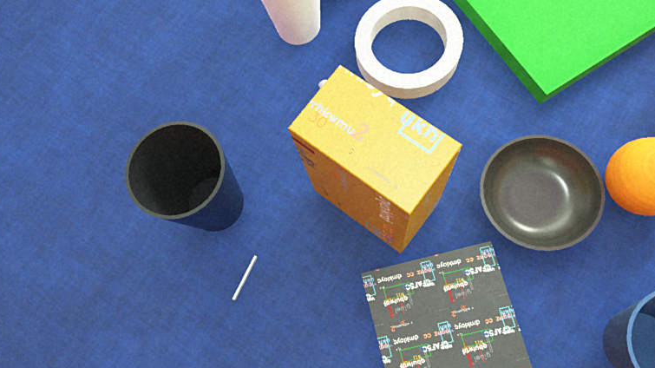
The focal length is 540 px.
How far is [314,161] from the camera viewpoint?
0.413m

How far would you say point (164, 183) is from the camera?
1.605ft

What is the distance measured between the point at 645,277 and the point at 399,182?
277mm

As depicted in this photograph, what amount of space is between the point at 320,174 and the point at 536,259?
21.7cm

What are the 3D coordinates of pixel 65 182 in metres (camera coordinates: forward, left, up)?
(0.560, 0.271, 0.001)

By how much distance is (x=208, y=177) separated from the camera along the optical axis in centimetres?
54.0

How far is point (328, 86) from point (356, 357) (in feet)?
0.812

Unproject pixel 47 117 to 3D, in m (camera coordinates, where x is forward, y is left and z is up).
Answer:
(0.583, 0.301, 0.071)

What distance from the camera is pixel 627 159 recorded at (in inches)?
18.12

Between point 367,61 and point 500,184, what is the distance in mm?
174

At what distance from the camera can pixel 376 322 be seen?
482 millimetres

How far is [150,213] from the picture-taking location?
0.422 meters

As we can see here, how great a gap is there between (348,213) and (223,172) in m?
0.140

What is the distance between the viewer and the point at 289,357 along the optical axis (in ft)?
1.611

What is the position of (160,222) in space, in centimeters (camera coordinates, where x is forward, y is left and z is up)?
(53.8, 16.6, -3.8)

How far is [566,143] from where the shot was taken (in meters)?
0.496

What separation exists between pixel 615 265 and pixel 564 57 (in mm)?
206

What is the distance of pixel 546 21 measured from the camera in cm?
55.5
